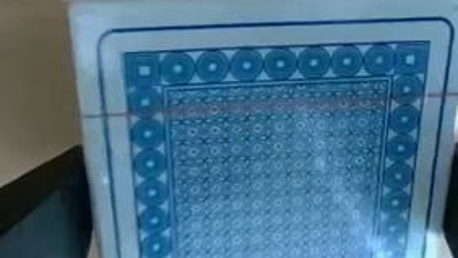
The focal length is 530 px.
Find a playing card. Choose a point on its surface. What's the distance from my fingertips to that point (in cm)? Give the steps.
Where the fingertips would meet: pixel (278, 172), depth ≈ 10.9 cm
Playing card: pixel (270, 93), depth ≈ 8.8 cm
Ahead = object depth − fingertip depth = 8.8 − 10.9 = -2.1 cm
Right of the fingertips ≈ -0.3 cm
Down from the fingertips ≈ -1.7 cm
Total distance = √(ahead² + right² + down²) = √((-2.1)² + (-0.3)² + (-1.7)²) = 2.7 cm
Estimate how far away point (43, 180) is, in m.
0.087
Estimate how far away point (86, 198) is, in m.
0.096
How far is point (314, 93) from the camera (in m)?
0.088
